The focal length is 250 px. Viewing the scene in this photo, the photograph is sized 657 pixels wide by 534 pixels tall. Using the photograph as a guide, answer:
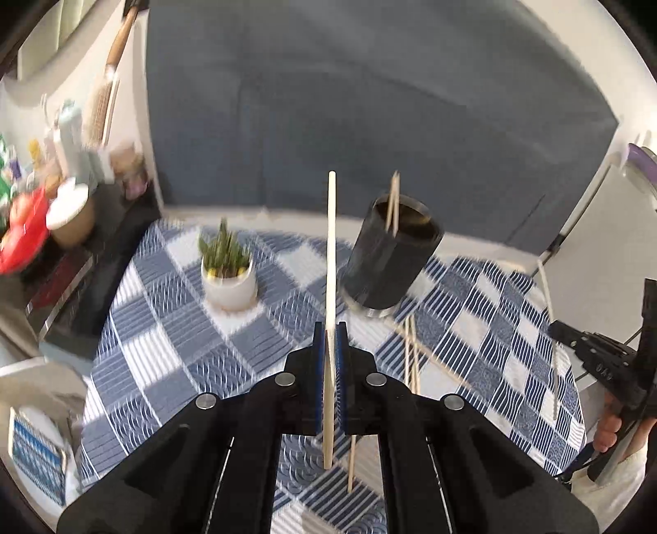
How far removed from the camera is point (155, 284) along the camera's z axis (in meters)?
0.349

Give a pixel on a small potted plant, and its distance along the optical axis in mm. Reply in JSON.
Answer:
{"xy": [228, 270], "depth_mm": 313}

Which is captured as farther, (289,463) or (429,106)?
(429,106)

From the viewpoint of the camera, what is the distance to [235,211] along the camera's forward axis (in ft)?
1.668

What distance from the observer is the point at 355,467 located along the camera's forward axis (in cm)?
24.2

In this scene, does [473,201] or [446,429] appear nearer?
[446,429]

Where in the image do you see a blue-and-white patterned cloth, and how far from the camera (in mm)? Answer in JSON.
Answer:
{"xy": [164, 328], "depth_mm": 307}

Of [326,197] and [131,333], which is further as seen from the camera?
[326,197]

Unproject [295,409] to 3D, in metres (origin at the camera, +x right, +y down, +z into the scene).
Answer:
(-0.010, 0.044, 0.069)

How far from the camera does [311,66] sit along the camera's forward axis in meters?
0.301

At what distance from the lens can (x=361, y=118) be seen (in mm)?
375

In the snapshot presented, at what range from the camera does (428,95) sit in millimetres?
337

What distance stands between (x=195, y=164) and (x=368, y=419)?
0.504m

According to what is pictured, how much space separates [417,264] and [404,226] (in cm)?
8.1

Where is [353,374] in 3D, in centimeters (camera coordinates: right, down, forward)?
(0.9, 3.7, 8.2)

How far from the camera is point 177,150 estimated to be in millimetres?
384

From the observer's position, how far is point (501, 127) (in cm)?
36.8

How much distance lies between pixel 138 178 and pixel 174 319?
11.51 inches

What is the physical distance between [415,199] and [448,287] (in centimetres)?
20.1
